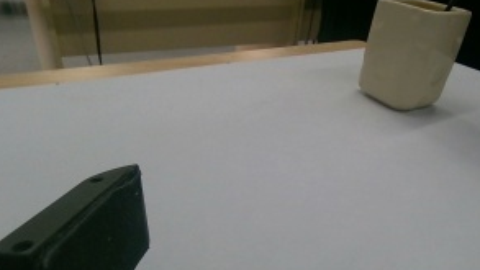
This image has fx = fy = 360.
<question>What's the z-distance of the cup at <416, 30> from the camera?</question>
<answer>35.7 cm</answer>
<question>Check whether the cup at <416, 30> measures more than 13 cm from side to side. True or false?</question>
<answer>false</answer>
